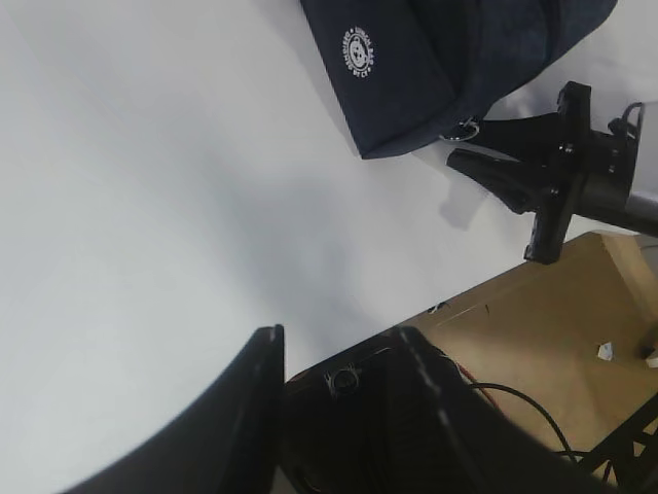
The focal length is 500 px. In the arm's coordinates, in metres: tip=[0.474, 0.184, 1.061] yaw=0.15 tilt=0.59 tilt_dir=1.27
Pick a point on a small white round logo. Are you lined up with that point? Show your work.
Small white round logo: at (357, 45)
Going straight down, the gripper lands at: (229, 325)
Offset right in the picture ≈ 0.078 m
Offset up in the picture ≈ 0.207 m
Picture right, in the arm's axes = (cos(yaw), sin(yaw)) = (cos(0.15), sin(0.15)) = (0.989, 0.149)
Picture up, in the arm's axes = (-sin(yaw), cos(yaw)) = (-0.149, 0.989)
Move = offset right × picture right + offset up × picture up = 0.078 × (0.989, 0.149) + 0.207 × (-0.149, 0.989) = (0.046, 0.216) m
Target = tip + move = (0.474, 0.184) + (0.046, 0.216) = (0.520, 0.400) m
Distance to move = √(0.046² + 0.216²) = 0.221 m
Lined up (within 0.02 m)? 0.221 ≥ 0.02, so no
